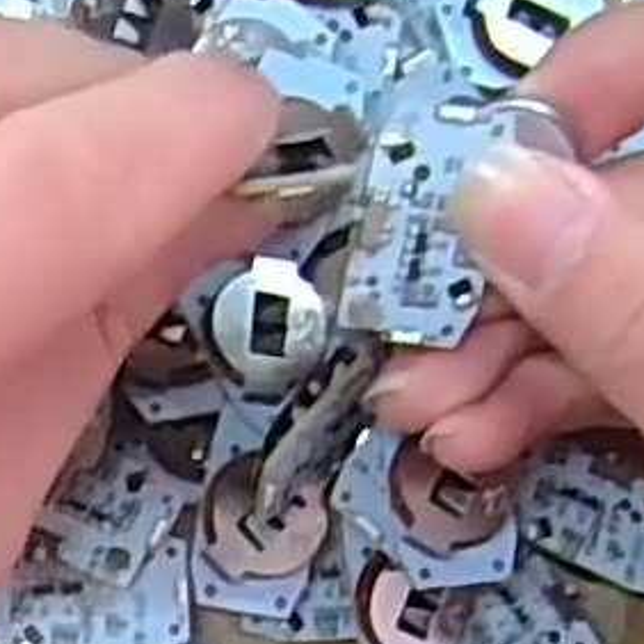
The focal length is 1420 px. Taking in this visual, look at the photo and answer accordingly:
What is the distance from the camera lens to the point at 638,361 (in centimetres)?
16.6

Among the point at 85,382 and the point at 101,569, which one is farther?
the point at 101,569

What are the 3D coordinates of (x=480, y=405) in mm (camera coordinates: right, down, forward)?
(20, 11, 184)

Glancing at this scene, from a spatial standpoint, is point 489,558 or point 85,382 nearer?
point 85,382

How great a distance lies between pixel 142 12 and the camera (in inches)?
8.33

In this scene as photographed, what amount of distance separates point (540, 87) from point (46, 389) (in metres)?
0.070

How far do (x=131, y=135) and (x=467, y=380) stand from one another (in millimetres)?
63

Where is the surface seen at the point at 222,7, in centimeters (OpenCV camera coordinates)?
(-1.5, -4.6, 21.0)

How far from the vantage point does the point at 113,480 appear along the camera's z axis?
0.199m

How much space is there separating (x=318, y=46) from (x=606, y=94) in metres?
0.052

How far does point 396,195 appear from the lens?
0.173 meters

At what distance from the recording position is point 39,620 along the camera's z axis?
19.4cm

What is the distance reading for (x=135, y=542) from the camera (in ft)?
0.638

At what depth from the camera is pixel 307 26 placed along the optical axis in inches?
8.39

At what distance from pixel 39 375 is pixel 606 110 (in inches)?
2.99

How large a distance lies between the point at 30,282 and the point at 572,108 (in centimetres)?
7.9

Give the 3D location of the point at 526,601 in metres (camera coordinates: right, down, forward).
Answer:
(0.031, 0.043, 0.217)

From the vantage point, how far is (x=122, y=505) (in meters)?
0.197

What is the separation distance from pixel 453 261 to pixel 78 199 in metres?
0.060

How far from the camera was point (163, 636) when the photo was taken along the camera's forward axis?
7.71 inches
